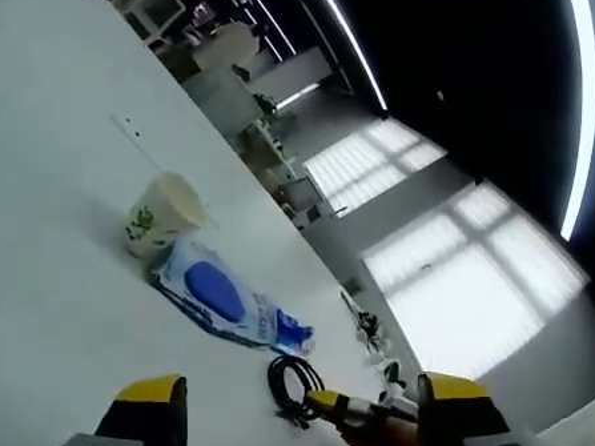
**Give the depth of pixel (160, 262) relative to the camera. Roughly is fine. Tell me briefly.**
Pixel (160, 262) is at a depth of 0.3 meters.

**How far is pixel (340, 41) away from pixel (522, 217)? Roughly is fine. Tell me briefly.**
Between pixel (340, 41) and pixel (522, 217), the distance is 4.3 meters.

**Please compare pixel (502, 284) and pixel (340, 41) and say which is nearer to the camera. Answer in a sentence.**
Of pixel (502, 284) and pixel (340, 41), nearest the camera position is pixel (502, 284).

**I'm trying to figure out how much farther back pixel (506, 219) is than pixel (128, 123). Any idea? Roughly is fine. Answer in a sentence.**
From the viewpoint, pixel (506, 219) is farther than pixel (128, 123) by approximately 1.9 meters.

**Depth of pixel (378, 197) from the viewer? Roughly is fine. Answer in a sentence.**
From where the picture was taken, pixel (378, 197) is about 3.4 meters away.

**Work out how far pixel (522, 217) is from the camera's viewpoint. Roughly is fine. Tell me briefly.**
By my estimate, pixel (522, 217) is 2.2 meters from the camera.

